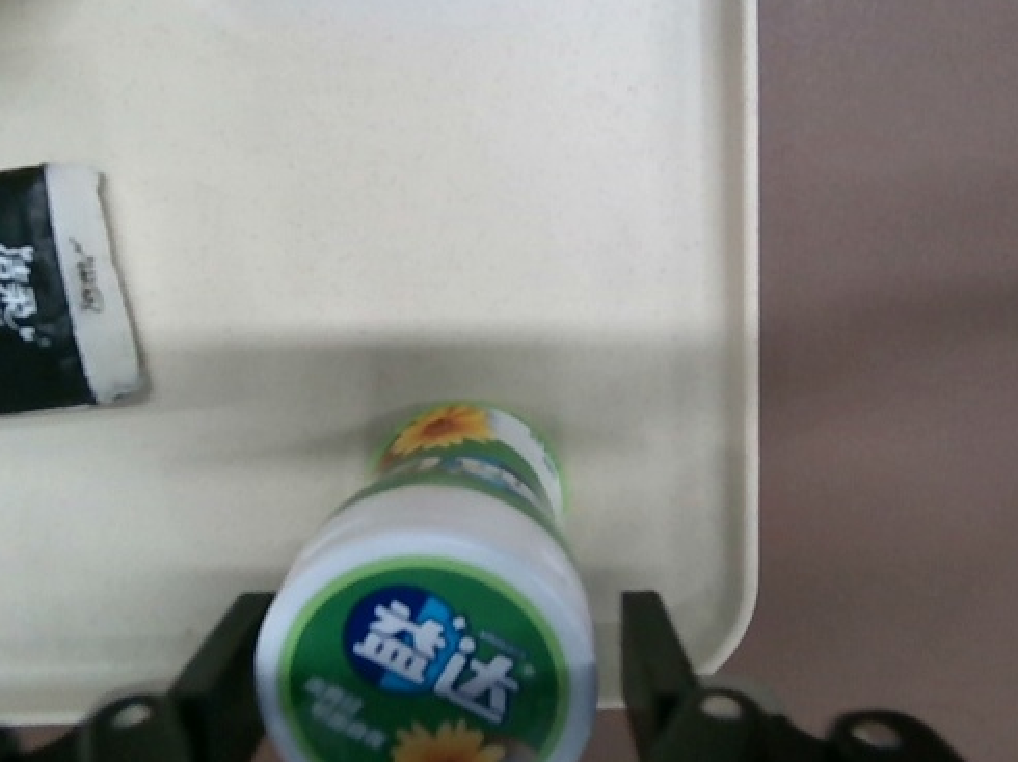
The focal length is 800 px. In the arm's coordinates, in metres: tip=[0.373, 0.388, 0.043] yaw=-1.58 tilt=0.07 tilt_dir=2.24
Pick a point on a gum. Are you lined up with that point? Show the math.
Gum: at (422, 673)
Where the gripper would land: (455, 616)
Gap right in the image ≈ -0.001 m
Gap up in the image ≈ 0.008 m, after correcting for the viewing angle (in raw pixels, the point is below the landing spot)
Image right, in the arm's axes = (cos(yaw), sin(yaw)) = (cos(-1.58), sin(-1.58)) = (-0.009, -1.000)
Image up, in the arm's axes = (-sin(yaw), cos(yaw)) = (1.000, -0.009)
Move = gap right · image right + gap up · image up = -0.001 · (-0.009, -1.000) + 0.008 · (1.000, -0.009) = (0.008, 0.001) m
Goal = tip + move = (0.373, 0.388) + (0.008, 0.001) = (0.381, 0.389) m
Length of the move = √(0.008² + 0.001²) = 0.008 m
Lined up (within 0.02 m)? 0.008 < 0.02, so yes
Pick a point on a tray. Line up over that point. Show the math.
Tray: at (456, 92)
Where the gripper would land: (455, 616)
Gap right in the image ≈ -0.003 m
Gap up in the image ≈ 0.105 m
Image right, in the arm's axes = (cos(yaw), sin(yaw)) = (cos(-1.58), sin(-1.58)) = (-0.009, -1.000)
Image up, in the arm's axes = (-sin(yaw), cos(yaw)) = (1.000, -0.009)
Move = gap right · image right + gap up · image up = -0.003 · (-0.009, -1.000) + 0.105 · (1.000, -0.009) = (0.105, 0.002) m
Goal = tip + move = (0.373, 0.388) + (0.105, 0.002) = (0.478, 0.390) m
Length of the move = √(0.105² + 0.002²) = 0.105 m
Lined up before moving (within 0.02 m)? 0.105 ≥ 0.02, so no
